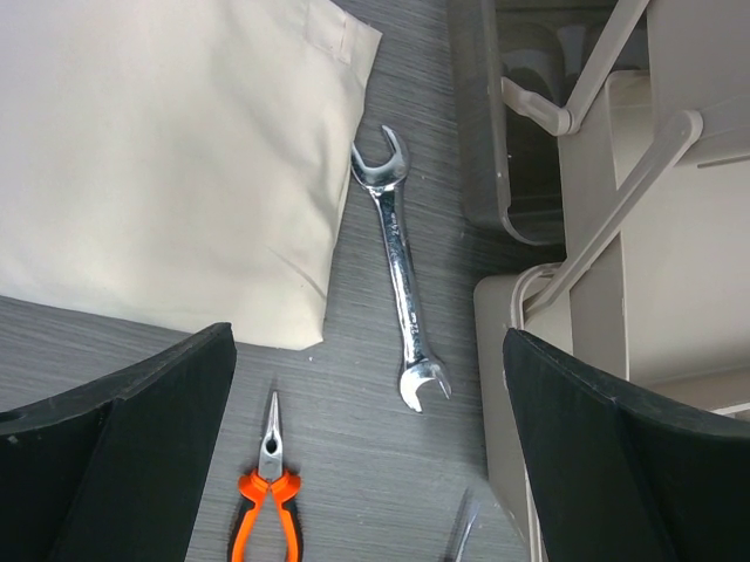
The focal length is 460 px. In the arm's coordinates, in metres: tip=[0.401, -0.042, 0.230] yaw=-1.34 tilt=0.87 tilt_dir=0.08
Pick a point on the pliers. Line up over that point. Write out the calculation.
Pliers: at (272, 477)
Going straight down, the gripper lands at: (324, 300)
Gap right in the picture ≈ -0.036 m
Gap up in the picture ≈ -0.133 m
Picture right, in the arm's axes = (cos(yaw), sin(yaw)) = (cos(-1.34), sin(-1.34)) = (0.229, -0.973)
Picture up, in the arm's axes = (-sin(yaw), cos(yaw)) = (0.973, 0.229)
Move = gap right × picture right + gap up × picture up = -0.036 × (0.229, -0.973) + (-0.133) × (0.973, 0.229) = (-0.138, 0.005) m
Goal = tip + move = (0.401, -0.042) + (-0.138, 0.005) = (0.263, -0.037) m
Length of the move = √((-0.138)² + 0.005²) = 0.138 m
Lined up already (within 0.02 m)? 0.138 ≥ 0.02, so no
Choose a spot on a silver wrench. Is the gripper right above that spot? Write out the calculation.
Silver wrench: at (383, 182)
Going straight down, the gripper lands at: (324, 300)
Gap right in the picture ≈ 0.046 m
Gap up in the picture ≈ 0.090 m
Picture right, in the arm's axes = (cos(yaw), sin(yaw)) = (cos(-1.34), sin(-1.34)) = (0.229, -0.973)
Picture up, in the arm's axes = (-sin(yaw), cos(yaw)) = (0.973, 0.229)
Move = gap right × picture right + gap up × picture up = 0.046 × (0.229, -0.973) + 0.090 × (0.973, 0.229) = (0.098, -0.024) m
Goal = tip + move = (0.401, -0.042) + (0.098, -0.024) = (0.499, -0.066) m
Length of the move = √(0.098² + (-0.024)²) = 0.101 m
Lined up (within 0.02 m)? 0.101 ≥ 0.02, so no
